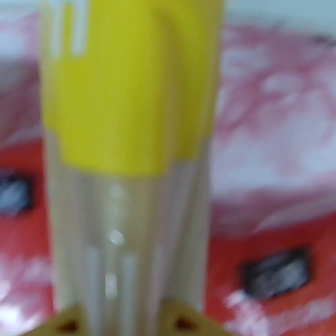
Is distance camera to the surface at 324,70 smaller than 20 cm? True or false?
False
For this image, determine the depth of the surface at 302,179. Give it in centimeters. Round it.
Roughly 28 cm.
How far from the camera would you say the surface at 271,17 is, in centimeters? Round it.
Estimated at 21 cm.
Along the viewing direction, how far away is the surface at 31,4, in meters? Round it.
Depth: 0.20 m.
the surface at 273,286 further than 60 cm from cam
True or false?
False
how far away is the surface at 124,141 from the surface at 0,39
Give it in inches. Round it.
That's roughly 10 in.
